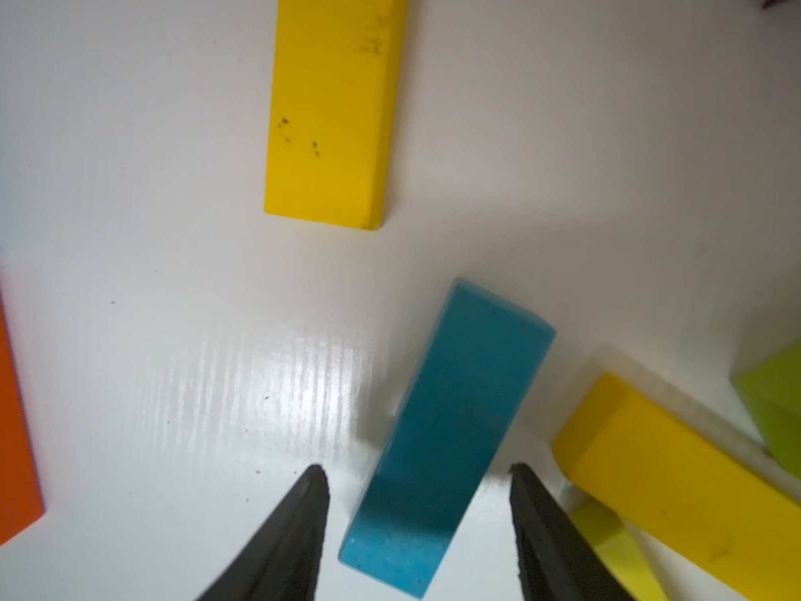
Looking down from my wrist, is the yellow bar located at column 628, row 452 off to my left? No.
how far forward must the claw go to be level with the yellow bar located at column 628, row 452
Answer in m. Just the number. 0.006
